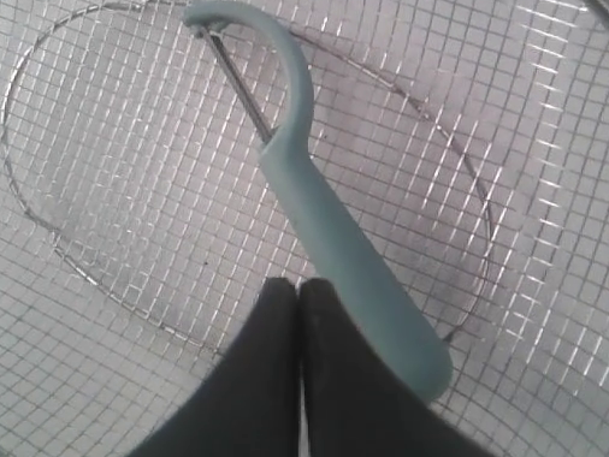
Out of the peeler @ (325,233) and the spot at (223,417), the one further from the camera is the peeler @ (325,233).
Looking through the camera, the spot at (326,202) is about 194 millimetres away.
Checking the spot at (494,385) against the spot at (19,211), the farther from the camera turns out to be the spot at (19,211).
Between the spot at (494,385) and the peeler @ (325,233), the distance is 76 millimetres.
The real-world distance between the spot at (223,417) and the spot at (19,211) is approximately 210 millimetres.
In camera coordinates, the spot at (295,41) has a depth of 213 millimetres.
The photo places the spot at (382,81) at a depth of 209 millimetres.
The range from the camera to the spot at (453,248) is 204 millimetres.
